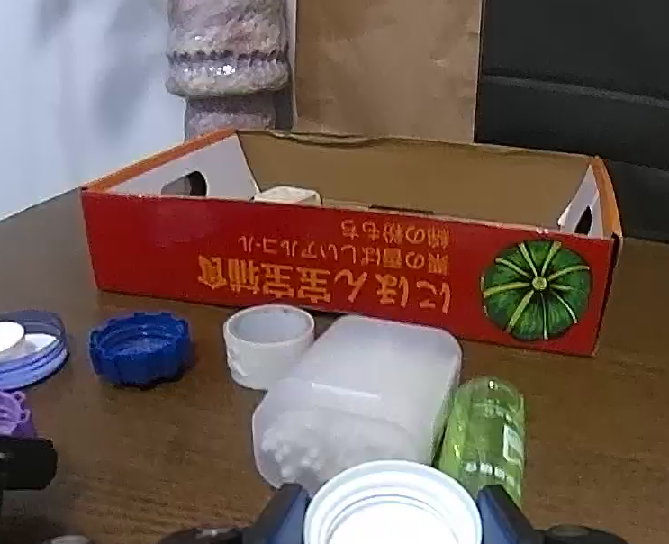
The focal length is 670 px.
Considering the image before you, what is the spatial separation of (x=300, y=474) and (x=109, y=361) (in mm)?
127

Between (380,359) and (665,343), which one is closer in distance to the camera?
(380,359)

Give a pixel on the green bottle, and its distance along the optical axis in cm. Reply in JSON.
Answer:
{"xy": [480, 426], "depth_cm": 24.7}

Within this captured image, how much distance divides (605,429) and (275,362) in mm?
165

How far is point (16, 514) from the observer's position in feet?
0.792

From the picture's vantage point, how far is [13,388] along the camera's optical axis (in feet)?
1.086

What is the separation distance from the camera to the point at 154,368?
0.328 m

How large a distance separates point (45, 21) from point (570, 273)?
88.5 centimetres

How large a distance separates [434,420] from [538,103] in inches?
16.39

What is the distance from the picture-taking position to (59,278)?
0.482 meters

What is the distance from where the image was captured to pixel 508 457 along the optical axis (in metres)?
0.231

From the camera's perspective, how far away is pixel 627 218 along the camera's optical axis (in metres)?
0.569

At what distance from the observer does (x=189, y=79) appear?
685 millimetres

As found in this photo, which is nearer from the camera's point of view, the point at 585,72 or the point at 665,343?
the point at 665,343

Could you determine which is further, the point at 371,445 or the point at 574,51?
the point at 574,51

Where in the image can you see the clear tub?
[357,403]

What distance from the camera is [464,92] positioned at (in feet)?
2.103

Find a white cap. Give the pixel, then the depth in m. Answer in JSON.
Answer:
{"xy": [392, 539], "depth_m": 0.126}

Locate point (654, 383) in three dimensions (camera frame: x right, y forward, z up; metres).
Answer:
(0.175, 0.333, -0.059)

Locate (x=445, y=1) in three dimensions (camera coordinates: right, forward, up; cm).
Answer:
(10.5, 62.5, 27.3)
